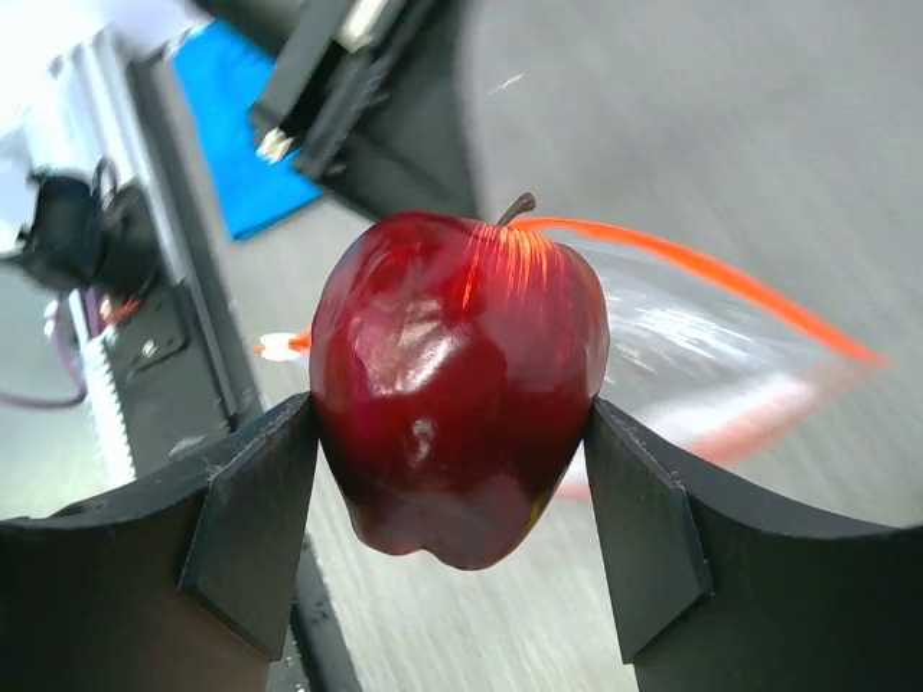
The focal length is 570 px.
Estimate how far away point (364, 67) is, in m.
0.183
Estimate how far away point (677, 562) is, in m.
0.088
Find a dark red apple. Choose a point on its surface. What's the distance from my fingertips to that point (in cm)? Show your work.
Where the fingertips would meet: pixel (453, 413), depth ≈ 14.9 cm
Dark red apple: pixel (459, 346), depth ≈ 11.1 cm
Forward = object depth - fingertip depth = 11.1 - 14.9 = -3.8 cm
Right of the fingertips ≈ 0.2 cm
Down from the fingertips ≈ -1.8 cm
Straight-line distance = √(forward² + right² + down²) = √((-3.8)² + 0.2² + (-1.8)²) = 4.2 cm
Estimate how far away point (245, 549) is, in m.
0.097
